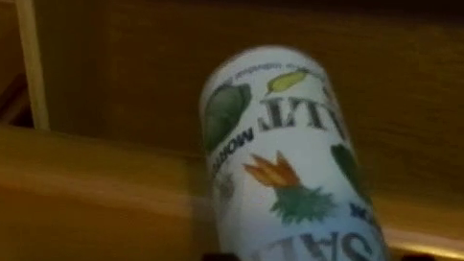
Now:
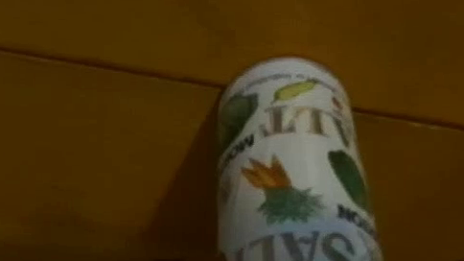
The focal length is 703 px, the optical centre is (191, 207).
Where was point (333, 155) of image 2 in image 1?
moved
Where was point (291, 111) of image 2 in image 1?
moved
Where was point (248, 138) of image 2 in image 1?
moved
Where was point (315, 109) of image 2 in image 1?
moved
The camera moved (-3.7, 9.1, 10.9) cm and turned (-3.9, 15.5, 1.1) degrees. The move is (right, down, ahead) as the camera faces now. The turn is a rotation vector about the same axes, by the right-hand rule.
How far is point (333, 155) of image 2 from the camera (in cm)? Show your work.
In image 1: it moved, so can't triangulate
Depth by eye ≈ 17.9 cm
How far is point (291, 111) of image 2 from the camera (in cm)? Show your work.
In image 1: it moved, so can't triangulate
Depth by eye ≈ 19.1 cm
